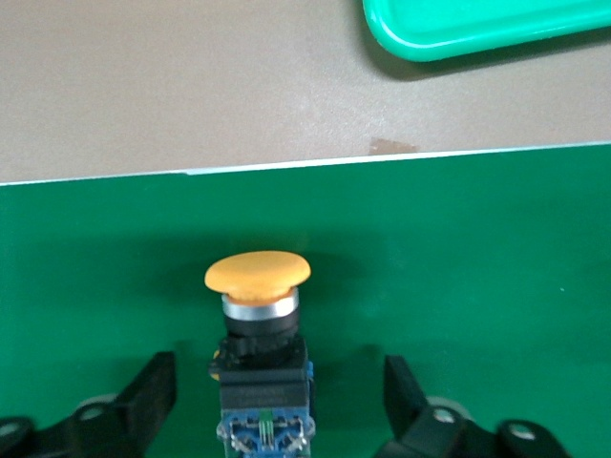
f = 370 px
Question: In the picture, would the green tray seen at (x=421, y=31) be moved right or left to get to the yellow-capped button?
Answer: Left

Question: depth relative to the camera, the green tray seen at (x=421, y=31) vs the yellow-capped button: farther or closer?
Answer: Farther

Question: quick one: in the image, would the yellow-capped button go down or up to get to the green tray seen at (x=421, y=31)?
Answer: Up

